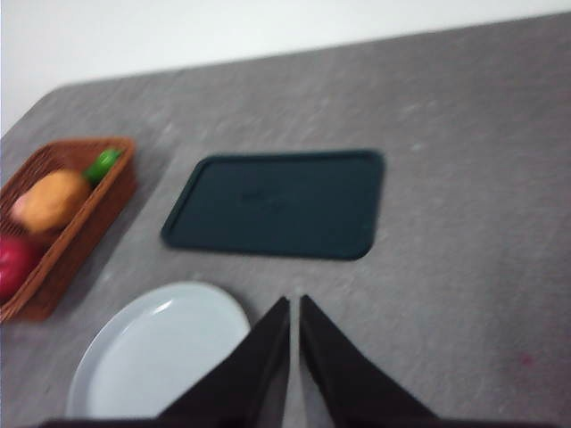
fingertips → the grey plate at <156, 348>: 33.8 cm
